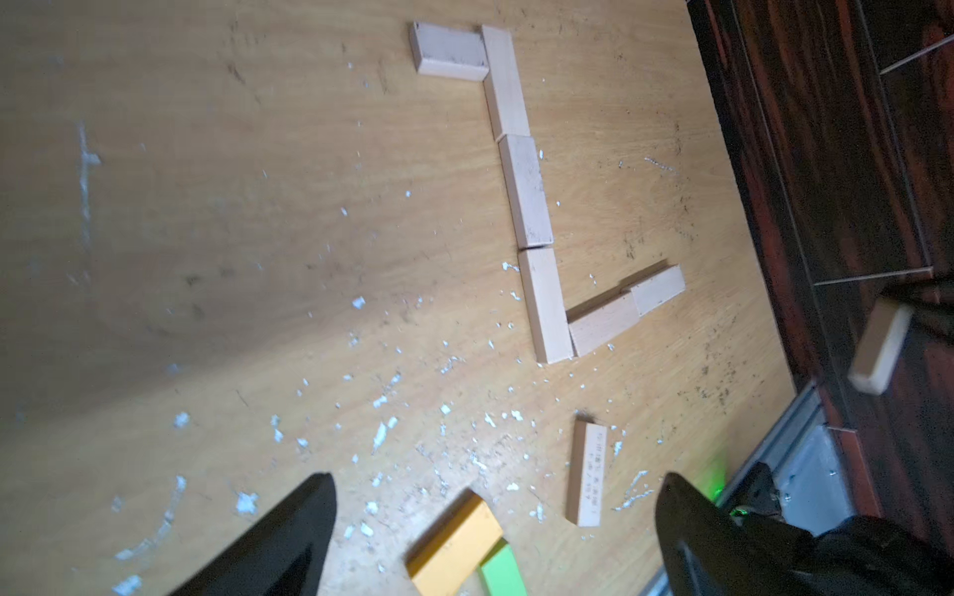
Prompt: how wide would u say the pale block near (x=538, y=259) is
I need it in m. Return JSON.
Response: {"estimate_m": 0.033}

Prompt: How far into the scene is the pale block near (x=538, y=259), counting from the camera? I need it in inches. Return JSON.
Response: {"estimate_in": 11.0}

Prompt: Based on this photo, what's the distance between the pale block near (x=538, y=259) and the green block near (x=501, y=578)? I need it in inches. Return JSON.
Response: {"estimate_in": 8.7}

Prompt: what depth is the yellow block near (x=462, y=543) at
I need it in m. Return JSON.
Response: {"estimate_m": 0.218}

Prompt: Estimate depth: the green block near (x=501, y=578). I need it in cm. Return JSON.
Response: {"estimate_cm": 23.1}

